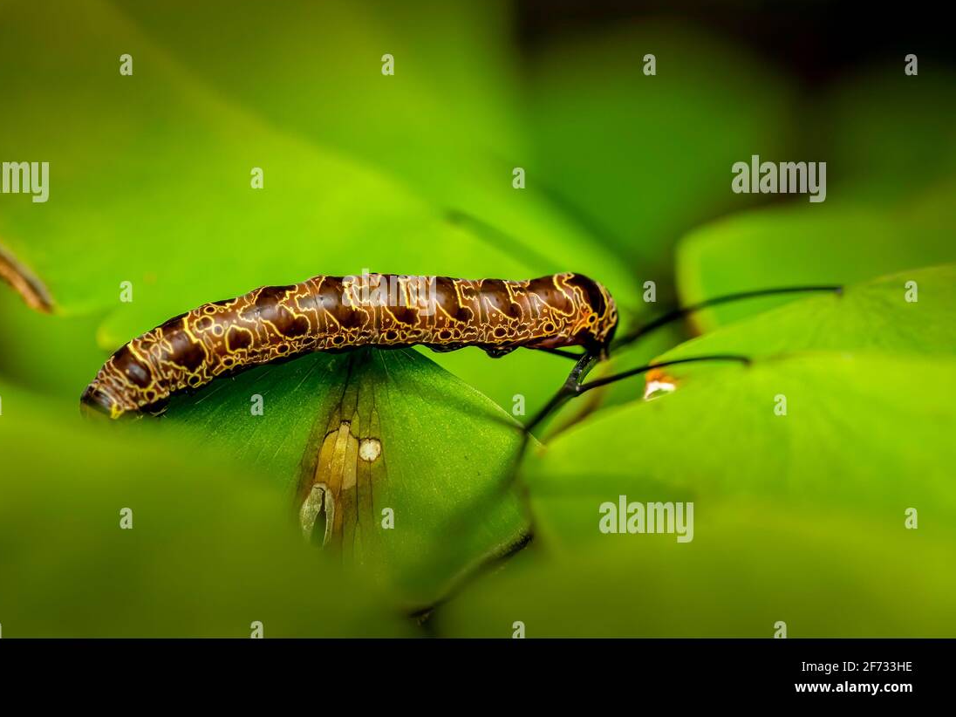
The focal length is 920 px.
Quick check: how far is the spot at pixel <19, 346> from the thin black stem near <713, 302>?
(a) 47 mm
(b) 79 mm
a

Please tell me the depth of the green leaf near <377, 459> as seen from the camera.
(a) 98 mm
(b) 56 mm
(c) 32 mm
b

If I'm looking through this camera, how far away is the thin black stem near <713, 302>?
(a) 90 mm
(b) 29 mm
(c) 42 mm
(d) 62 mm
d

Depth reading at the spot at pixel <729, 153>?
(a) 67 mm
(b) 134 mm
a

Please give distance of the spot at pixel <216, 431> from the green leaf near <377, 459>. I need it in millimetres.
10 mm

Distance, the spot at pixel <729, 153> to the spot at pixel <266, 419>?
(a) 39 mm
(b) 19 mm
a

